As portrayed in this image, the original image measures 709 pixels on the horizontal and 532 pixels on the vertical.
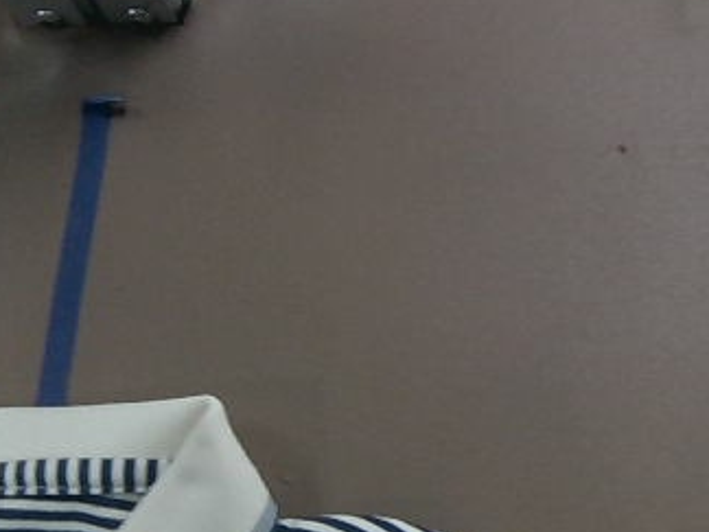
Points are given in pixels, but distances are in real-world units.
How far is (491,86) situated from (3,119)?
17.6cm

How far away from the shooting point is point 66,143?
376 millimetres

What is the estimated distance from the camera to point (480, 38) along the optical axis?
0.369 meters

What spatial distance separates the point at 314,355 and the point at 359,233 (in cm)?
4.5

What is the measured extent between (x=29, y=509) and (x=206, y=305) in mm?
84

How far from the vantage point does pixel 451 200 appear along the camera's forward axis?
0.347m

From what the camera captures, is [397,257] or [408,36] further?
[408,36]

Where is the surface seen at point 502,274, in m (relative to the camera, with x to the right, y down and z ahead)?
(0.049, 0.003, 0.335)

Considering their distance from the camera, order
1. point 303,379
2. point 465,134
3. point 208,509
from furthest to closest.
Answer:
point 465,134, point 303,379, point 208,509

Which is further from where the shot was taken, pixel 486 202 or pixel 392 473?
pixel 486 202

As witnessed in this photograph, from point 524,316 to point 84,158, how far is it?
0.165 meters

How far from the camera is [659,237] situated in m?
0.332

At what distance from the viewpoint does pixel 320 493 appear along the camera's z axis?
1.047 ft

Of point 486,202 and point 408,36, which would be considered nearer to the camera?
point 486,202

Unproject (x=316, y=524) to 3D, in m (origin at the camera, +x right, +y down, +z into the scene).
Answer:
(-0.012, 0.078, 0.305)

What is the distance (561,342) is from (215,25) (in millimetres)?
174

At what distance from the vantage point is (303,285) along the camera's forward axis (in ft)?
1.128

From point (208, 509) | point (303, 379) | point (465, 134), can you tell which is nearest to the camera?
point (208, 509)

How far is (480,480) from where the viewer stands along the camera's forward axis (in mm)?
312

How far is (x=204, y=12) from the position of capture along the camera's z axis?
1.269 feet

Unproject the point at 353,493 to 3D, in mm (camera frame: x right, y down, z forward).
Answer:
(0, 72, 317)

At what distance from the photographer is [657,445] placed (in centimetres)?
30.7

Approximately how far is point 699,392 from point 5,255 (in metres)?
0.238
